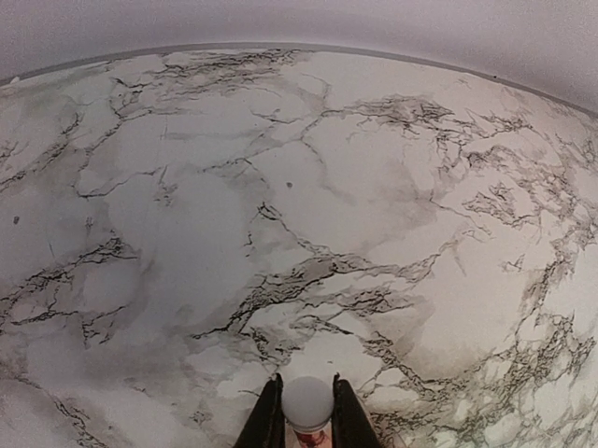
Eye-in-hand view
Prompt: How much distance lies between the surface at (276,351) and the surface at (167,211), point to point? Report lengths in mm. Don't use digits.
Response: ninety-seven millimetres

Prompt: which one is more distant the surface at (502,257) or the surface at (167,211)
Response: the surface at (502,257)

Prompt: Depth estimate for the surface at (164,322), please. Report lengths in mm. Don't use digits.
Response: one hundred forty-six millimetres

